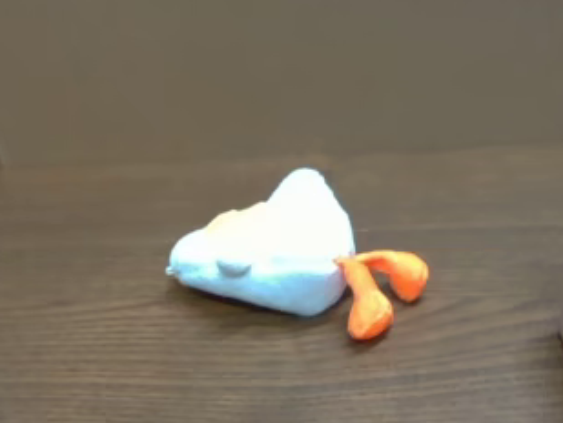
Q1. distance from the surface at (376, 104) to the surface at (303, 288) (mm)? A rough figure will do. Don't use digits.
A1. two hundred eighty-six millimetres

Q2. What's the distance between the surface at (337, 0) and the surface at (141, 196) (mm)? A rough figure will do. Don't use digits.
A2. two hundred fifty-nine millimetres

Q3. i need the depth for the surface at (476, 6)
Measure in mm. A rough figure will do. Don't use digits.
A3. five hundred thirty-four millimetres

